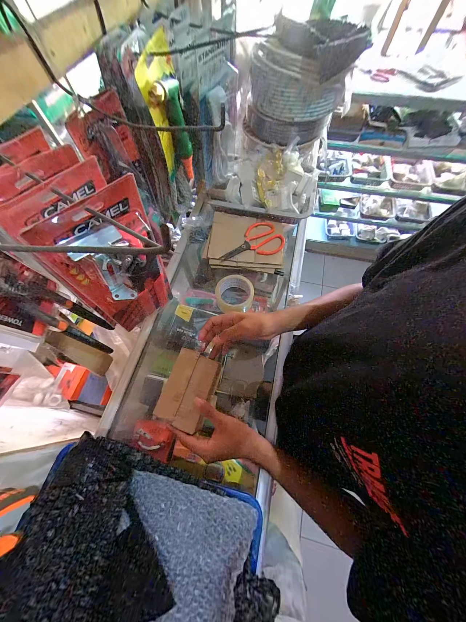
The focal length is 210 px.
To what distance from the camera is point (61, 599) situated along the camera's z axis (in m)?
0.268

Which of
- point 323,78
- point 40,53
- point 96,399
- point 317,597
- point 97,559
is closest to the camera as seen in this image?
point 40,53

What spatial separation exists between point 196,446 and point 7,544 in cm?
21.8

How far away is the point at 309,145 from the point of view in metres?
0.671

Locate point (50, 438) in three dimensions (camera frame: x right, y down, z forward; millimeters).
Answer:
(-366, 257, 418)

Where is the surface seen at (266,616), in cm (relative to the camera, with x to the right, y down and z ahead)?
(3.9, 35.2, 24.0)

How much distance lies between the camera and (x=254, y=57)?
0.479 m

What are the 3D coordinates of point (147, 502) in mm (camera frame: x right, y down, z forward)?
(-128, 288, 313)

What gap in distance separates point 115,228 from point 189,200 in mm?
397

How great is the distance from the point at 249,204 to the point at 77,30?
418 millimetres

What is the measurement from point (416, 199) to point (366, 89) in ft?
2.688

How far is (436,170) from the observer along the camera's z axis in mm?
1262

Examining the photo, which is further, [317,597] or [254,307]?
[317,597]

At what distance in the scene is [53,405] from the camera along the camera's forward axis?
61.9cm

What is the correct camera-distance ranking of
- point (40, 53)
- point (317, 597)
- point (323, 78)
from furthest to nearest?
point (317, 597)
point (323, 78)
point (40, 53)

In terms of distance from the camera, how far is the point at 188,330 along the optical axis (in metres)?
0.661

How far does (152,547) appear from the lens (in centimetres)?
29.6

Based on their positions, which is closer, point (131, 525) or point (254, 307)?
point (131, 525)

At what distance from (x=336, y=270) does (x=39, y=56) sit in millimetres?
2041

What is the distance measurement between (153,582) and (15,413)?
46.6cm

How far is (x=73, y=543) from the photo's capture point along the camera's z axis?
0.284 metres

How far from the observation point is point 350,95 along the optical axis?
82.1 cm

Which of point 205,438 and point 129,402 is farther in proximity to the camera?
point 129,402
